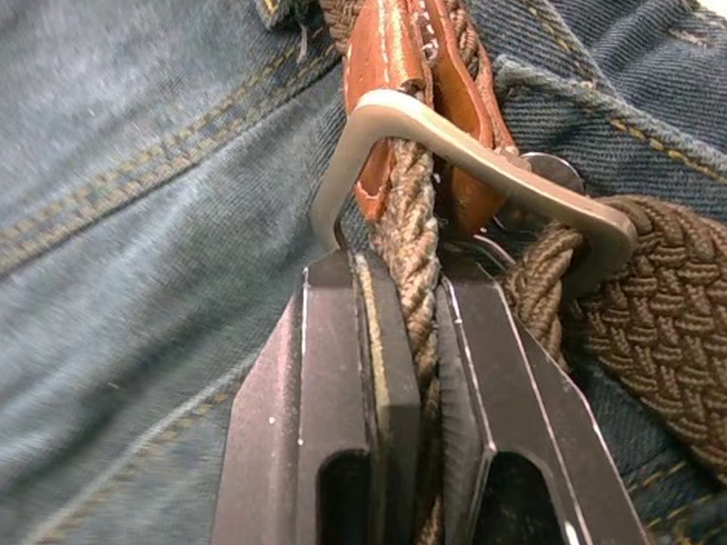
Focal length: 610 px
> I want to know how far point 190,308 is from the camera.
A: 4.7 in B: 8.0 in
A
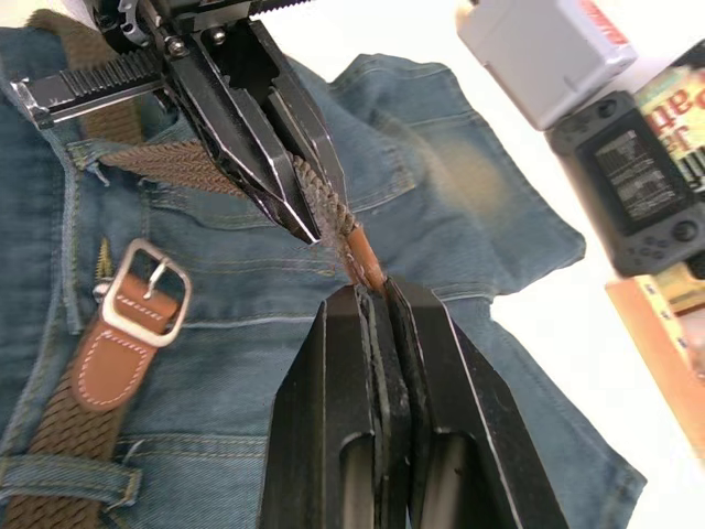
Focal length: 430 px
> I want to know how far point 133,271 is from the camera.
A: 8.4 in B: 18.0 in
A
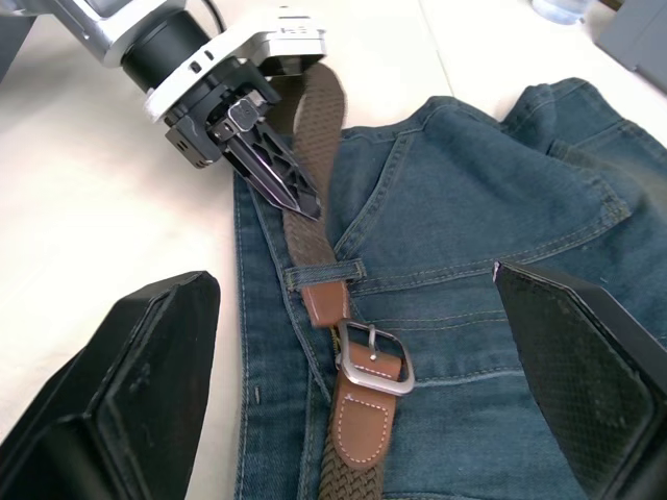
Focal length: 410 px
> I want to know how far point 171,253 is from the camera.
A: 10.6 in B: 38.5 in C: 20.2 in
A
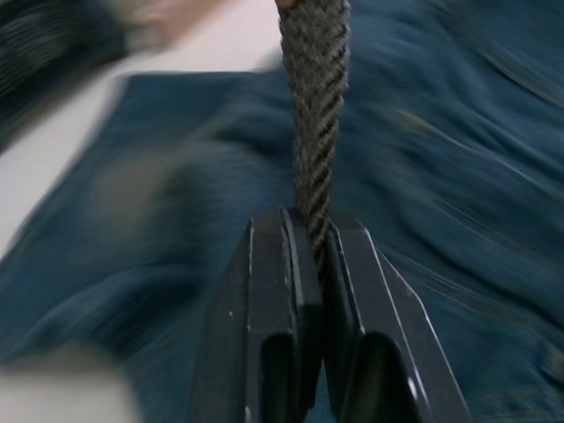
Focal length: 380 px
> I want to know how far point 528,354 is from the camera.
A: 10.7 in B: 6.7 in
B
